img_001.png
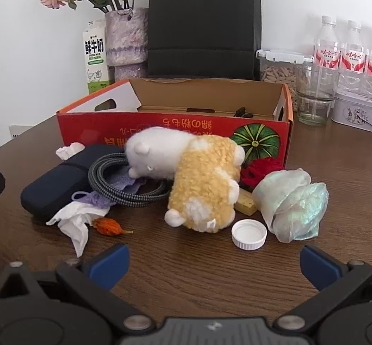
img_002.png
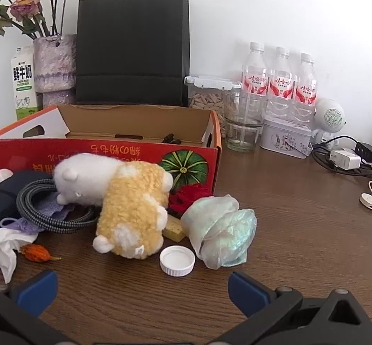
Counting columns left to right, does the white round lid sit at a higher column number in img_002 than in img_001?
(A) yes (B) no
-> B
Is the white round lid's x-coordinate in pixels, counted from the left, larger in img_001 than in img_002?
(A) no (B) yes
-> B
